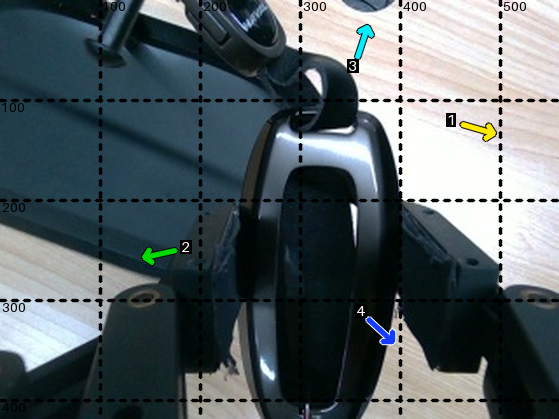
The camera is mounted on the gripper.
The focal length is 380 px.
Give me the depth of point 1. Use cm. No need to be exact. 26
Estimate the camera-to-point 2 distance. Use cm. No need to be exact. 26
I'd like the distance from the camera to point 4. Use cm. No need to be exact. 26
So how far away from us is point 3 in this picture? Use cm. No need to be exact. 27
